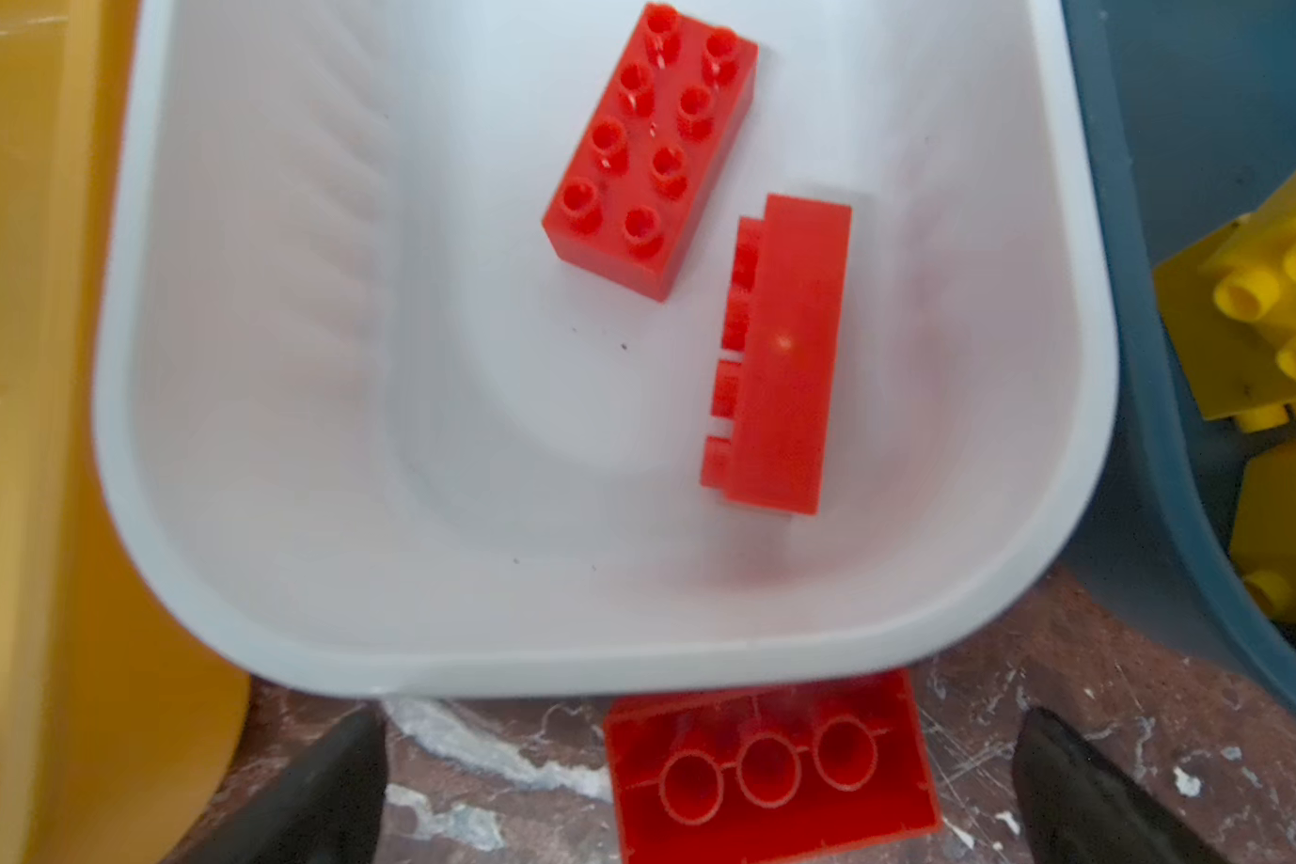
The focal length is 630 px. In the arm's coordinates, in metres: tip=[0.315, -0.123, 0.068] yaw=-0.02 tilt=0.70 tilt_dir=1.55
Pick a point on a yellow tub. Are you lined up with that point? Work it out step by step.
Yellow tub: at (20, 724)
Spot straight below the gripper: (691, 699)
Offset right in the picture ≈ -0.097 m
Offset up in the picture ≈ 0.005 m (as if seen from straight overhead; perspective puts the point's pixel below the landing spot)
Picture right, in the arm's axes = (cos(yaw), sin(yaw)) = (cos(-0.02), sin(-0.02)) = (1.000, -0.020)
Picture up, in the arm's axes = (-sin(yaw), cos(yaw)) = (0.020, 1.000)
Move = offset right × picture right + offset up × picture up = -0.097 × (1.000, -0.020) + 0.005 × (0.020, 1.000) = (-0.097, 0.007) m
Target = tip + move = (0.315, -0.123) + (-0.097, 0.007) = (0.218, -0.116) m
Distance to move = √((-0.097)² + 0.007²) = 0.097 m
Lined up (within 0.02 m)? 0.097 ≥ 0.02, so no
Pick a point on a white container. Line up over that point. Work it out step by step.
White container: at (403, 422)
Spot straight below the gripper: (691, 699)
Offset right in the picture ≈ -0.073 m
Offset up in the picture ≈ 0.058 m
Picture right, in the arm's axes = (cos(yaw), sin(yaw)) = (cos(-0.02), sin(-0.02)) = (1.000, -0.020)
Picture up, in the arm's axes = (-sin(yaw), cos(yaw)) = (0.020, 1.000)
Move = offset right × picture right + offset up × picture up = -0.073 × (1.000, -0.020) + 0.058 × (0.020, 1.000) = (-0.072, 0.059) m
Target = tip + move = (0.315, -0.123) + (-0.072, 0.059) = (0.243, -0.064) m
Distance to move = √((-0.072)² + 0.059²) = 0.093 m
Lined up before the move (within 0.02 m)? 0.093 ≥ 0.02, so no
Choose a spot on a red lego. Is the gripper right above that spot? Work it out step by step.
Red lego: at (622, 214)
Spot straight below the gripper: (691, 699)
Offset right in the picture ≈ -0.016 m
Offset up in the picture ≈ 0.101 m
Picture right, in the arm's axes = (cos(yaw), sin(yaw)) = (cos(-0.02), sin(-0.02)) = (1.000, -0.020)
Picture up, in the arm's axes = (-sin(yaw), cos(yaw)) = (0.020, 1.000)
Move = offset right × picture right + offset up × picture up = -0.016 × (1.000, -0.020) + 0.101 × (0.020, 1.000) = (-0.014, 0.101) m
Target = tip + move = (0.315, -0.123) + (-0.014, 0.101) = (0.301, -0.022) m
Distance to move = √((-0.014)² + 0.101²) = 0.102 m
Lined up (within 0.02 m)? 0.102 ≥ 0.02, so no
